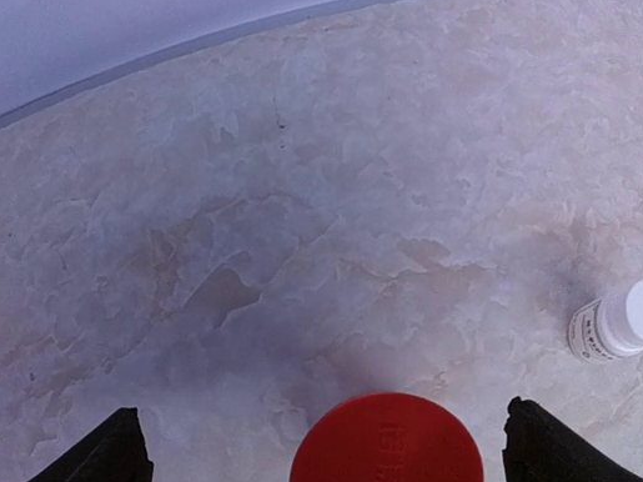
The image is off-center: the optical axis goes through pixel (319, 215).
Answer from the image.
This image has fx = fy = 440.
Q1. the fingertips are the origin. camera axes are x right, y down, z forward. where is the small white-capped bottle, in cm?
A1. (13.0, -0.6, 5.7)

